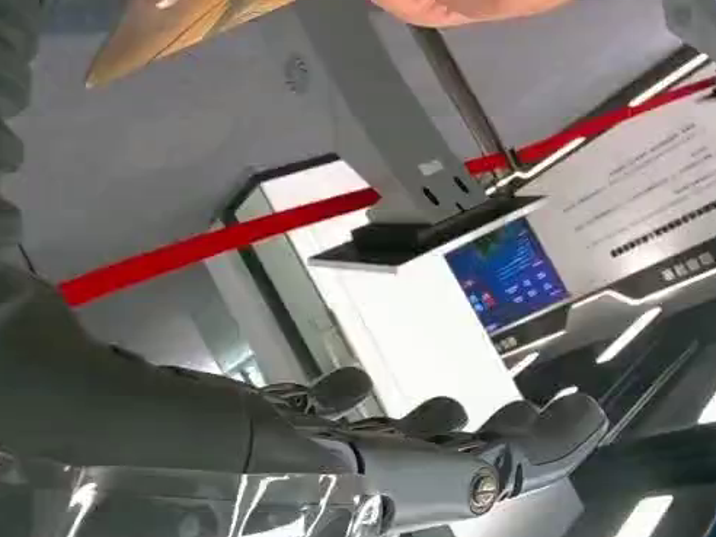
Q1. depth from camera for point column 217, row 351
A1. 3.832 meters.

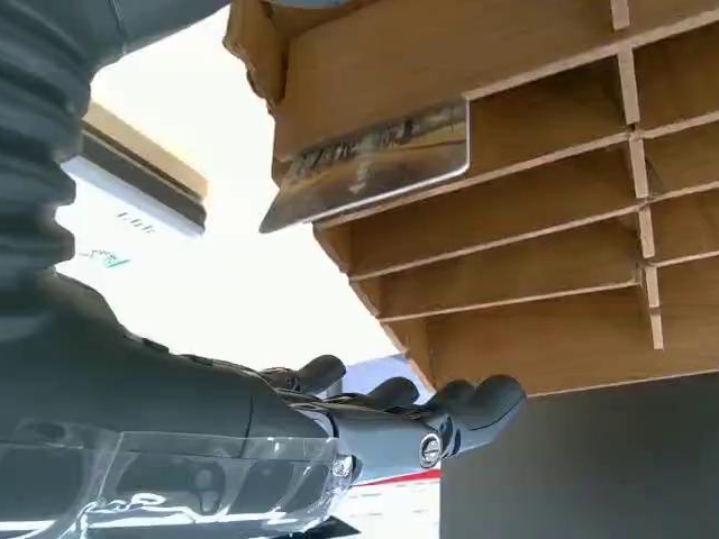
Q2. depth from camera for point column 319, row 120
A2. 0.148 meters.

